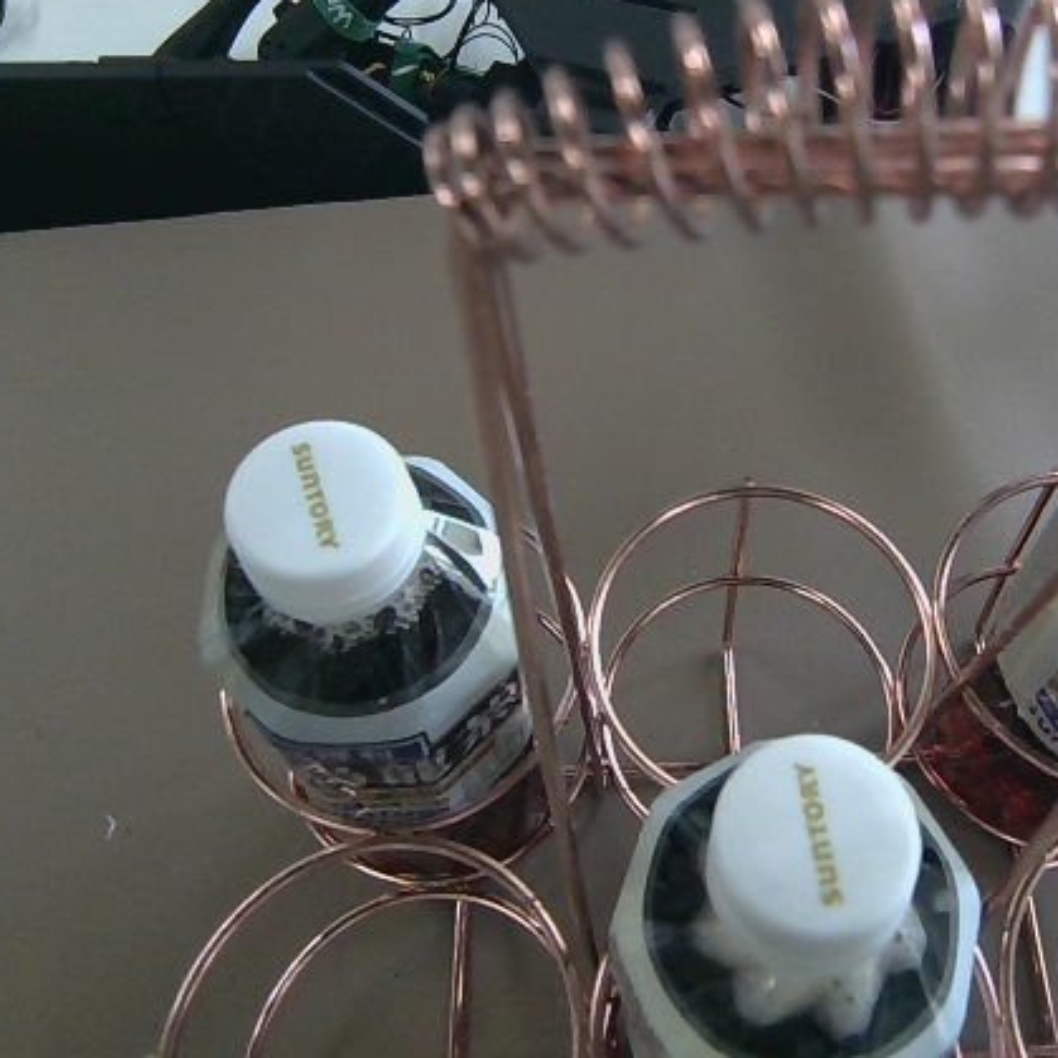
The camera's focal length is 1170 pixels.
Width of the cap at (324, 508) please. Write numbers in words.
Three centimetres
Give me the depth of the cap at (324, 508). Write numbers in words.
Nineteen centimetres
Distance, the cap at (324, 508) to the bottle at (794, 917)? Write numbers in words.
Ten centimetres
